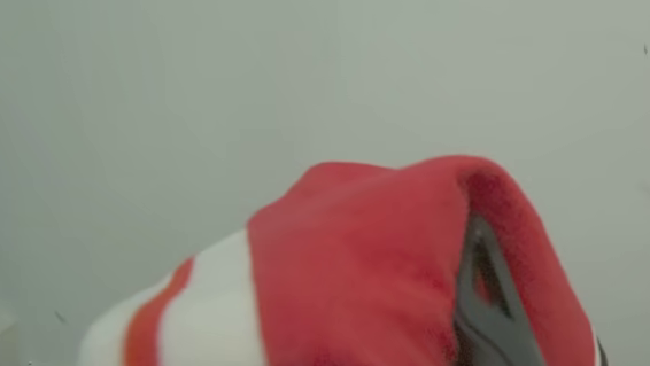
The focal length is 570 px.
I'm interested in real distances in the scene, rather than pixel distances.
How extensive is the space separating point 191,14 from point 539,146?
455 millimetres

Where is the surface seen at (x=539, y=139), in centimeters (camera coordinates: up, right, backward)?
(5.0, 23.7, -60.3)

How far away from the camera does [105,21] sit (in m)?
0.805

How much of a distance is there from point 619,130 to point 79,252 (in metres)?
0.814

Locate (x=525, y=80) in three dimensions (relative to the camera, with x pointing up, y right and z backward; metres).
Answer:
(0.114, 0.216, -0.592)

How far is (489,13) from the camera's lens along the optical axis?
588mm

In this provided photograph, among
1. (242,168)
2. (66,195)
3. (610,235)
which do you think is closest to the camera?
(610,235)

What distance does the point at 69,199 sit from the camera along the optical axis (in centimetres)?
93.4

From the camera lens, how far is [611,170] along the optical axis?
0.577 m

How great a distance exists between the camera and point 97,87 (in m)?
0.844

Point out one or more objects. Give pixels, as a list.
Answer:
- red fabric (343,278)

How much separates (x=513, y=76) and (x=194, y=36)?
0.402 m

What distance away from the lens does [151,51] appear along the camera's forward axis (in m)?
0.789

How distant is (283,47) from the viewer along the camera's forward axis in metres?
0.707

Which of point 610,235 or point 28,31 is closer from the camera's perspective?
point 610,235

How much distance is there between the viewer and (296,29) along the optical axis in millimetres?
692

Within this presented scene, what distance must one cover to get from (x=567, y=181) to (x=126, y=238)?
2.119ft
